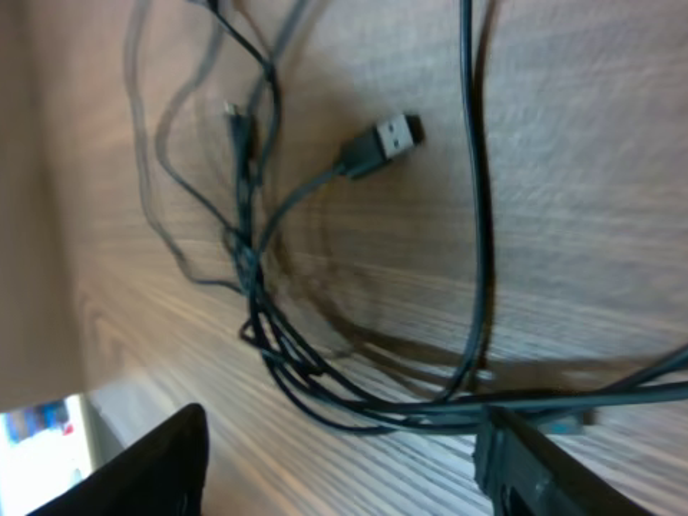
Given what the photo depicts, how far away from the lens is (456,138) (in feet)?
0.49

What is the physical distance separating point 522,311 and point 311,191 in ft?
0.36

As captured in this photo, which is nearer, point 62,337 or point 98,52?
point 98,52

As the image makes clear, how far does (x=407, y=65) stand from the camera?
0.16m

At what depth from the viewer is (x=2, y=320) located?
781 mm

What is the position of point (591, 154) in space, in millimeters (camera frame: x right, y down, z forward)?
(64, -27, 119)

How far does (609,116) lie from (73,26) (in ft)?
1.82

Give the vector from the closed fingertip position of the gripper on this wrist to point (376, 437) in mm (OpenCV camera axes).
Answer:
(14, 47, 115)

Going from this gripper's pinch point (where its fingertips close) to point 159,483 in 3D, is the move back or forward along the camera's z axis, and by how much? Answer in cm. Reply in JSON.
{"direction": "back", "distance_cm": 2.3}

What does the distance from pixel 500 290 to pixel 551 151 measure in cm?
4.5

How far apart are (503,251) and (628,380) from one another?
0.159 ft

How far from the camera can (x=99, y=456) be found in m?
1.90

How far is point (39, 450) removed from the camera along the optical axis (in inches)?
79.67

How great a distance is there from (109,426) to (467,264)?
2.504ft

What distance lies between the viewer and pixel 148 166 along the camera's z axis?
0.38 m

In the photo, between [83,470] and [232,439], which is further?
[83,470]

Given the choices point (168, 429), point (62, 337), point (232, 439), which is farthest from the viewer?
point (62, 337)

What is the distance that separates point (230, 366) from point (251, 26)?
0.701 ft

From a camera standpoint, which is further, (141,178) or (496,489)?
(141,178)

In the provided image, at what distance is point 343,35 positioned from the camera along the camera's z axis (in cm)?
18.1

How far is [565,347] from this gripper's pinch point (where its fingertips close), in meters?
0.07

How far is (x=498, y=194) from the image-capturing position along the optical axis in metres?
0.14

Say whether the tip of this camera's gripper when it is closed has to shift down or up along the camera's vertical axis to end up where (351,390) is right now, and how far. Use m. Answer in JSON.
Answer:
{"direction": "down", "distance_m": 0.026}

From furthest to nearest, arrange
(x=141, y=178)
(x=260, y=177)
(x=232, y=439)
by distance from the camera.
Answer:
(x=141, y=178) > (x=232, y=439) > (x=260, y=177)

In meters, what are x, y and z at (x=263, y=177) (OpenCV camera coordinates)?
(-0.042, -0.042, 0.244)

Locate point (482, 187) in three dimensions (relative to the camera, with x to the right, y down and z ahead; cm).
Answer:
(4.4, -2.2, 14.6)

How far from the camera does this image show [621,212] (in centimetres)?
11.6
